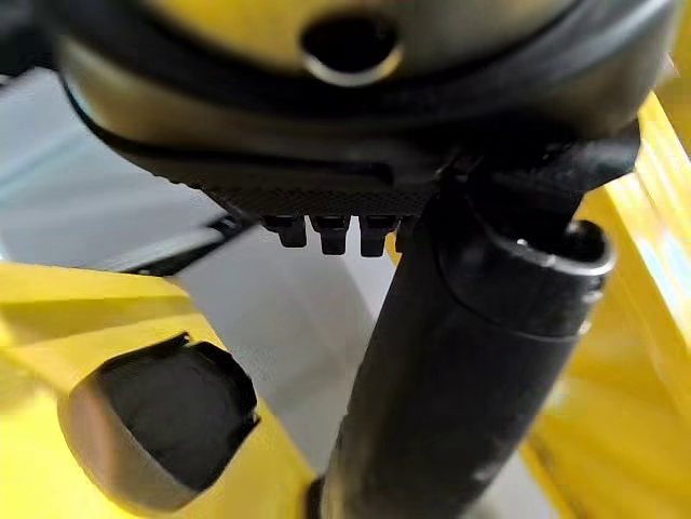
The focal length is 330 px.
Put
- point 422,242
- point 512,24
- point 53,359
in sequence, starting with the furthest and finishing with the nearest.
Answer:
point 53,359
point 422,242
point 512,24

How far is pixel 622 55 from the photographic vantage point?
4.4cm

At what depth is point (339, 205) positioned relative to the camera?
0.084 m

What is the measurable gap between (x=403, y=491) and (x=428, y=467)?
12mm

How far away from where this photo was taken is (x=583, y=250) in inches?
2.53

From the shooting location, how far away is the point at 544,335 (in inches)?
2.51

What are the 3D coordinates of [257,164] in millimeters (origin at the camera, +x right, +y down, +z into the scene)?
(-19, -20, 61)

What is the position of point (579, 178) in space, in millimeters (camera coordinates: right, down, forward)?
(39, -17, 59)

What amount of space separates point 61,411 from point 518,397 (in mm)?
147

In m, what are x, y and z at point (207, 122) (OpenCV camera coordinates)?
(-0.025, -0.024, 0.053)

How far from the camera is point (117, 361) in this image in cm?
13.8

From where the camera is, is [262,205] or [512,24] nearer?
[512,24]

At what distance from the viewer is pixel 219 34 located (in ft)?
0.143

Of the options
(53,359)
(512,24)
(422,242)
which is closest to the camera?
(512,24)

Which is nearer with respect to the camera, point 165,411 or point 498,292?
point 498,292

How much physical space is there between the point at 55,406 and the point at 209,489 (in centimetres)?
7.9

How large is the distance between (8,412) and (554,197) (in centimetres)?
16.6

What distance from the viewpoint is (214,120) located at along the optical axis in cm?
5.2

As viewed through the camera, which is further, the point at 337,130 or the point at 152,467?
the point at 152,467

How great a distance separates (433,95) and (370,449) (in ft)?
0.279

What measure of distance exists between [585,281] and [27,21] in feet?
0.887

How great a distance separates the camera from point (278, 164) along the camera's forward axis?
0.198ft

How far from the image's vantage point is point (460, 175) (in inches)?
2.45
